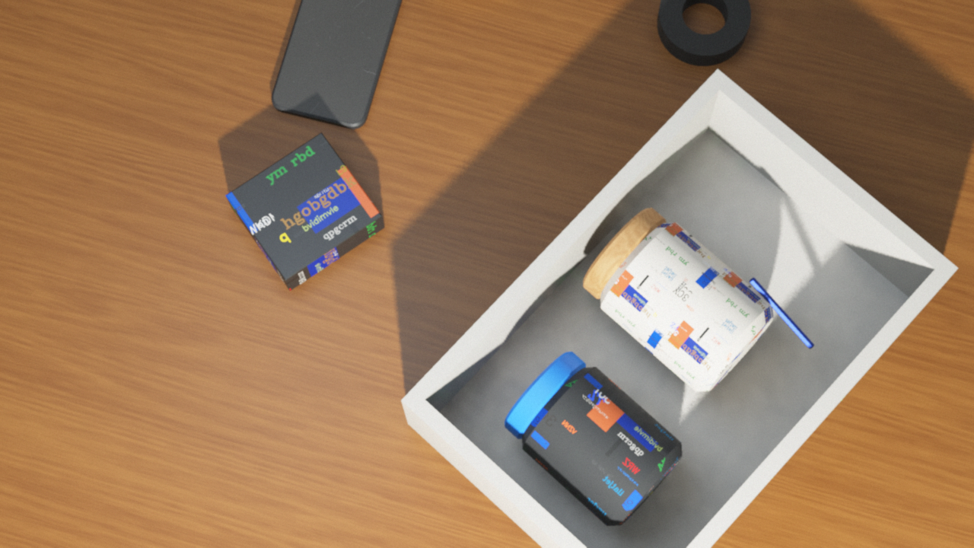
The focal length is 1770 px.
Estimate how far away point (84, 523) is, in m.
1.158
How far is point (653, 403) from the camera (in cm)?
117.1
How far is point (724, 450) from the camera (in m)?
1.162
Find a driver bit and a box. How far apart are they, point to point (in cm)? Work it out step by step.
Driver bit: at (781, 313), depth ~ 113.3 cm
Box: at (306, 211), depth ~ 118.5 cm
Offset in the image plane ~ 31.6 cm
Depth offset = 118.5 - 113.3 = 5.2 cm
Total distance = sqrt(offset in the image plane**2 + depth offset**2) = sqrt(31.6**2 + 5.2**2) = 32.0 cm
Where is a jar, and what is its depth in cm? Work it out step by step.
Position in the image: (593, 438)
Edges: (531, 384), (652, 491)
Apparent size = sqrt((652 - 531)**2 + (491 - 384)**2) = 162 px
Physical size ~ 10.0 cm
Distance from the camera = focal length * physical size / apparent size = 1770 * 10.0 / 162 = 109.3 cm
